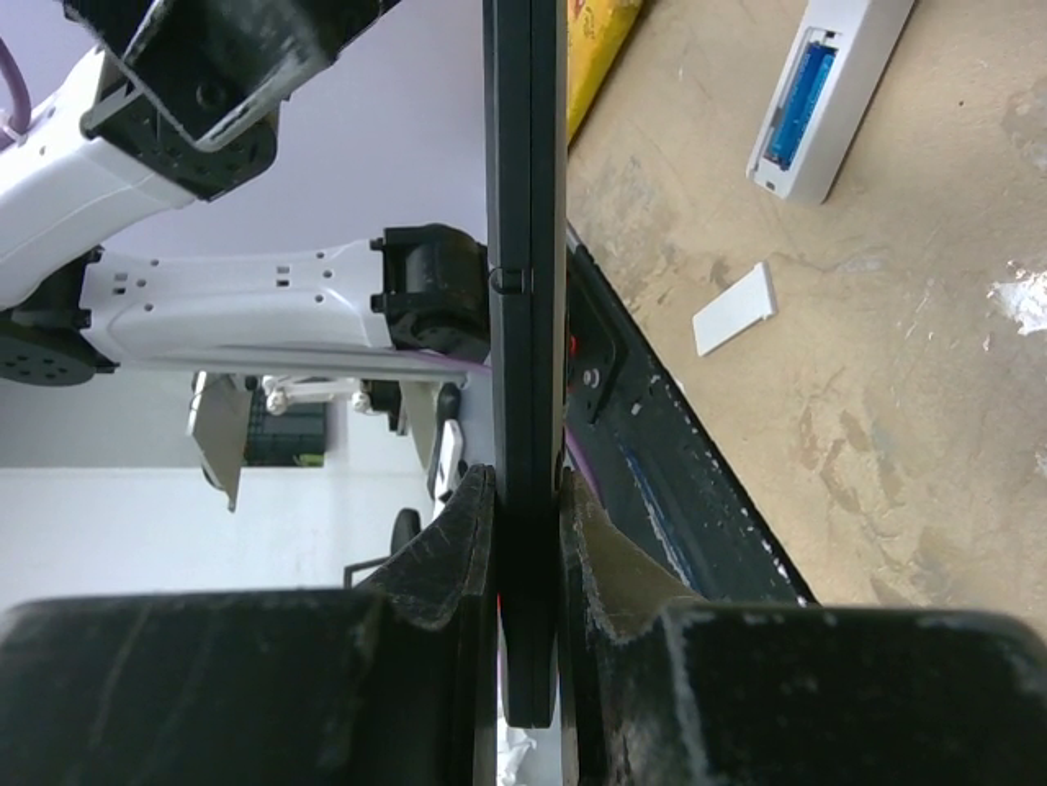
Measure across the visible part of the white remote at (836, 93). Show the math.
Real size: about 3.8 cm
Edge pixels: (782, 71), (868, 107)
Apparent size = sqrt((868 - 782)^2 + (107 - 71)^2) = 93 px
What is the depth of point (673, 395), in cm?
37.4
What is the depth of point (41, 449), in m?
2.57
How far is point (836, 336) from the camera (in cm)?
26.0
